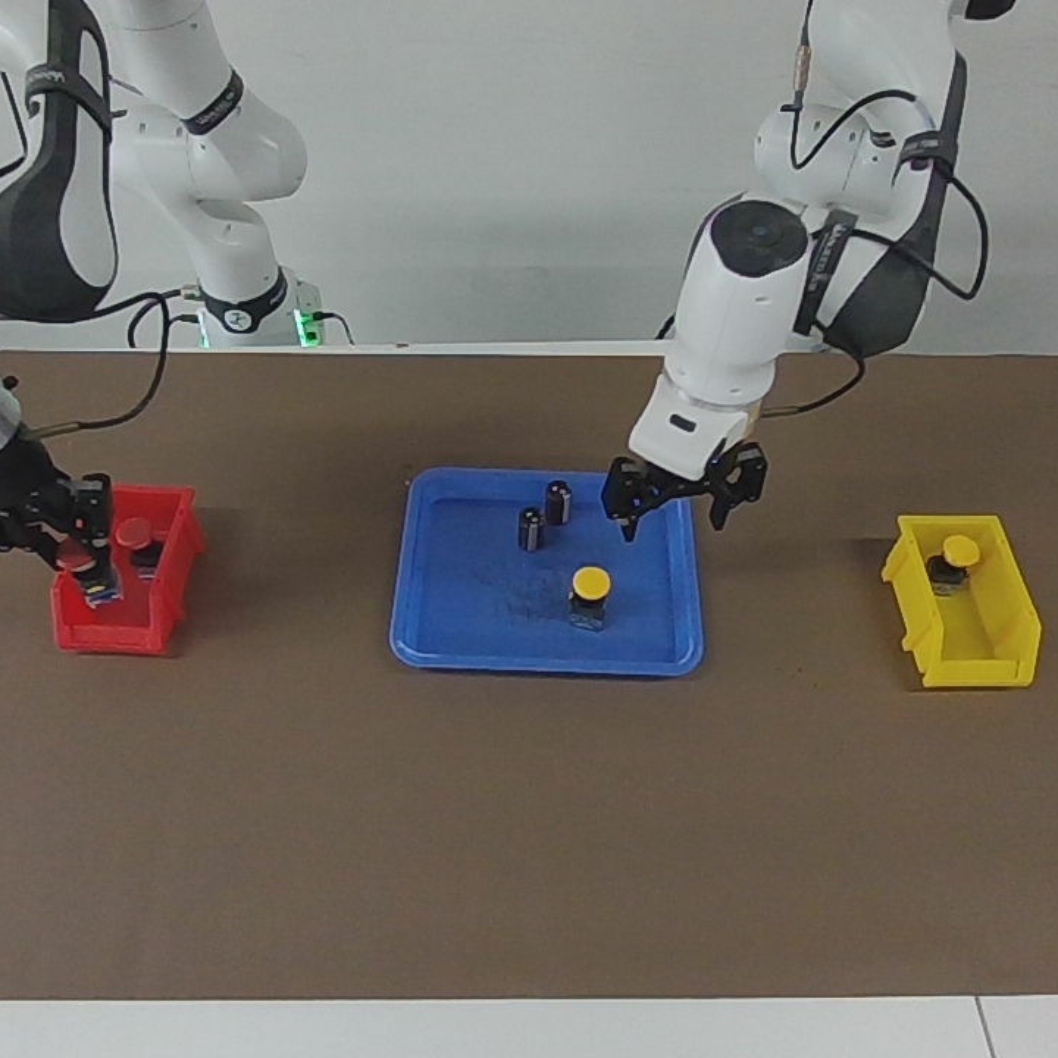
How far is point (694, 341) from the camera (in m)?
0.668
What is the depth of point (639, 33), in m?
1.506
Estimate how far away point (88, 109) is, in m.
0.654
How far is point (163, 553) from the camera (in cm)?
96.4
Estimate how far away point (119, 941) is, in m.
0.805
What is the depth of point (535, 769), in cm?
90.4
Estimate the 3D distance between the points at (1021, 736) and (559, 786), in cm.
48.2
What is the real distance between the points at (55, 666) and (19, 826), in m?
0.170
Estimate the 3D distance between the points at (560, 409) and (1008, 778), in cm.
66.1
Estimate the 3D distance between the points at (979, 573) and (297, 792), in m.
0.764
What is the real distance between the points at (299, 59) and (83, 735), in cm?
117.8
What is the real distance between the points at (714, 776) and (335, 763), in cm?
38.0
